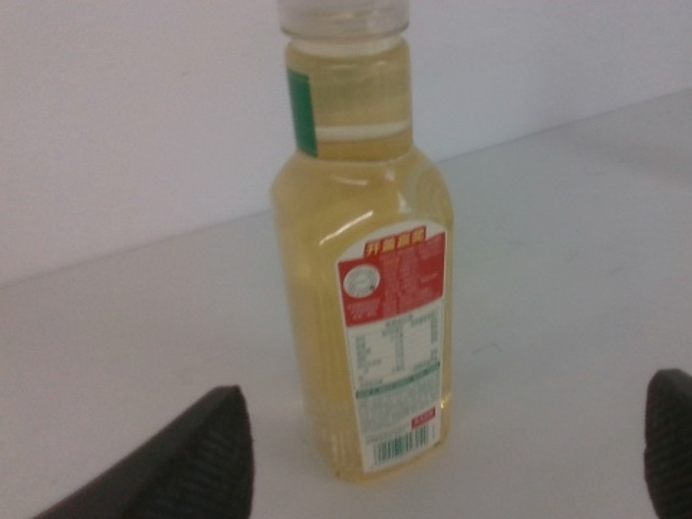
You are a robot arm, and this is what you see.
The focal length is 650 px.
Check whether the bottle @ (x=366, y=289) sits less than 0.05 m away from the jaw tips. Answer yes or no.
no
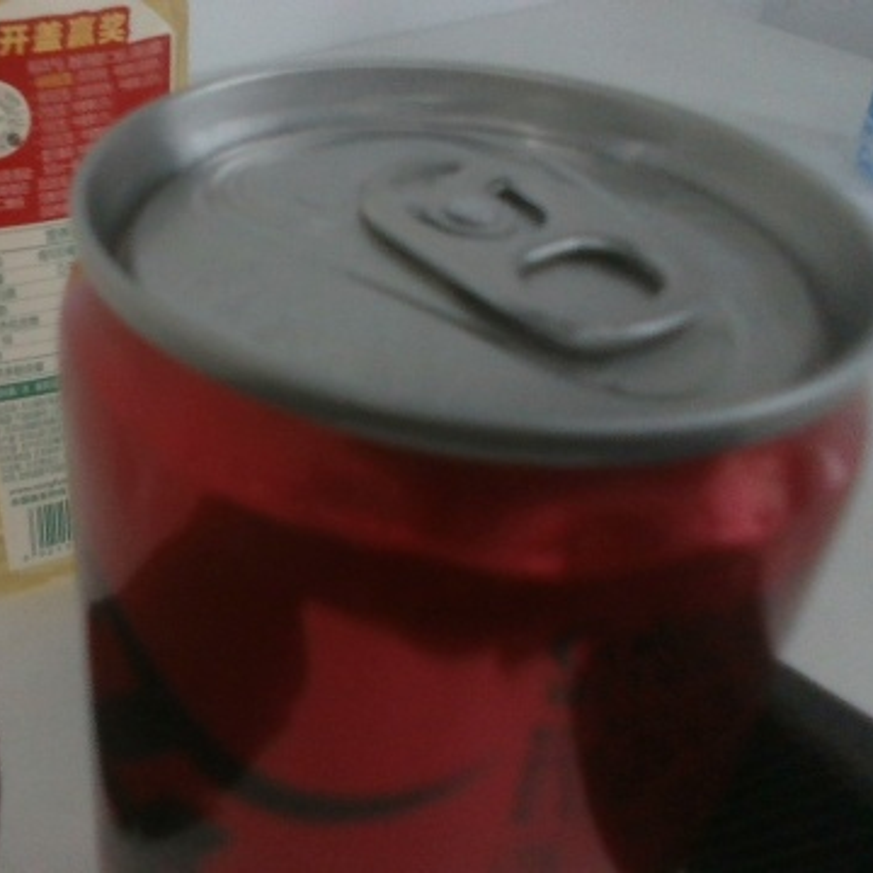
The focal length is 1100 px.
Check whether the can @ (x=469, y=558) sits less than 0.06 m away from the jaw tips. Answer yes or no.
no
